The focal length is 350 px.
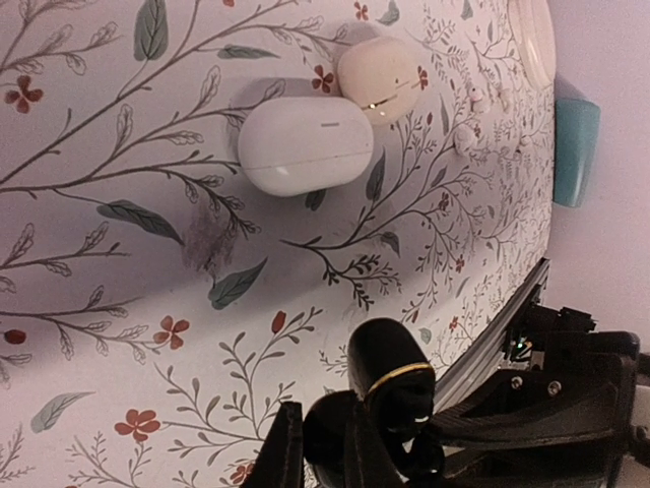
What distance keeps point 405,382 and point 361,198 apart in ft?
0.388

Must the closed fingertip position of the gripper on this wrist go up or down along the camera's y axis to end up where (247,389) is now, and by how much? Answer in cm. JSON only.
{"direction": "down", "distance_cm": 2.2}

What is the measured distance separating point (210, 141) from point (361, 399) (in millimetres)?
104

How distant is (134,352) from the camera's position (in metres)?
0.116

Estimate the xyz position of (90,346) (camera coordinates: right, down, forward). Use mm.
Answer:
(-85, 39, 103)

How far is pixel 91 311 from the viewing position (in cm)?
10.3

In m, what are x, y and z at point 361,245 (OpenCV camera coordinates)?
(0.022, 0.003, 0.196)

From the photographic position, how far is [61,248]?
0.093 m

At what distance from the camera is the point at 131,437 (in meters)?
0.117

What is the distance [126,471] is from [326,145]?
0.169 metres

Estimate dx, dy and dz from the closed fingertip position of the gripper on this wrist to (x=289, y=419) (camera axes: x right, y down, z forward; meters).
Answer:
(-0.008, -0.008, -0.017)

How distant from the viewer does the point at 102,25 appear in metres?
0.086

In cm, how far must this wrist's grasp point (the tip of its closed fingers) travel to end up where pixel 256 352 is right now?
7.2

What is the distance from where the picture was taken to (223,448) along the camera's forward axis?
15.2 centimetres

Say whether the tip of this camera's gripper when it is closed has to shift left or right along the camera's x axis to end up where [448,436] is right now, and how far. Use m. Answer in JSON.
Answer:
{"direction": "right", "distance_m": 0.039}

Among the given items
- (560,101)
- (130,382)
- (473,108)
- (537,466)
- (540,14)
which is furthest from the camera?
(560,101)

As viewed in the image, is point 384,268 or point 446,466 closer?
point 446,466

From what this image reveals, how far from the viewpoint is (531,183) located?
453 mm

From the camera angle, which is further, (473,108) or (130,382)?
(473,108)

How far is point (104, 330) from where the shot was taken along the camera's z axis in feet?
0.350

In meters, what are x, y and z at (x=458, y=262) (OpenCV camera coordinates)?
(0.123, 0.021, 0.296)

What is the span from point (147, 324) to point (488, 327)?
0.422m

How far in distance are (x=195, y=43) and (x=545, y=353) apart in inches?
8.34

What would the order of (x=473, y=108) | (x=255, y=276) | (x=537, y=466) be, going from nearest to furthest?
(x=537, y=466)
(x=255, y=276)
(x=473, y=108)

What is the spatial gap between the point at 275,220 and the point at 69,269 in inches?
3.48

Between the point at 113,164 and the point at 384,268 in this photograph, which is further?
the point at 384,268

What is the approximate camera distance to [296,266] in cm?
16.6
